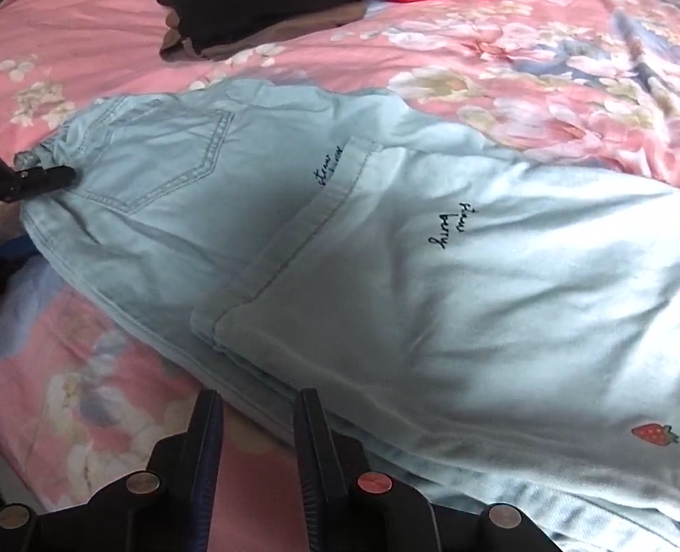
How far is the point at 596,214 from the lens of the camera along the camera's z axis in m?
0.18

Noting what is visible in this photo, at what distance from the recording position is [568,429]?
0.415 feet

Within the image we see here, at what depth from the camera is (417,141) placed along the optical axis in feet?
0.78

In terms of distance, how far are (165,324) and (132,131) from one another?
15.2 centimetres

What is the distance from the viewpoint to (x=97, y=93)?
1.322 feet

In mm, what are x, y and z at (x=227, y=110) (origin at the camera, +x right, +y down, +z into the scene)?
(-68, -106, 252)

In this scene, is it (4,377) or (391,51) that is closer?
(4,377)

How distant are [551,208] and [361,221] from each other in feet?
0.31

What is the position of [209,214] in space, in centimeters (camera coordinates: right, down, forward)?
(-6.5, -3.1, 20.9)

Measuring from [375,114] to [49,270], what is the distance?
0.736ft

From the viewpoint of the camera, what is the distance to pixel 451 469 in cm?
11.8

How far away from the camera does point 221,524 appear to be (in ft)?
0.40

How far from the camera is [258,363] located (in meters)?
0.16

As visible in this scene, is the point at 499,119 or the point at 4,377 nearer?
the point at 4,377

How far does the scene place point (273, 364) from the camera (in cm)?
15.7

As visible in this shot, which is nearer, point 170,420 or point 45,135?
point 170,420

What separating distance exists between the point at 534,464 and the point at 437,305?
0.251ft
